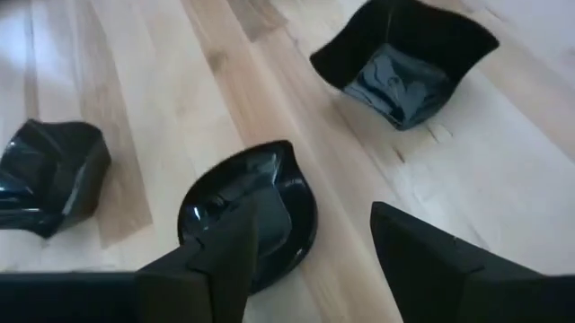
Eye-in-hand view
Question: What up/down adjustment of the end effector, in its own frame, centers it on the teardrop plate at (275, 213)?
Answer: down 3.3 centimetres

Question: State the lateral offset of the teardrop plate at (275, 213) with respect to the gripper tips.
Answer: left 1.7 centimetres

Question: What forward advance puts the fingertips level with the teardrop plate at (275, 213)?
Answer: 5.5 centimetres

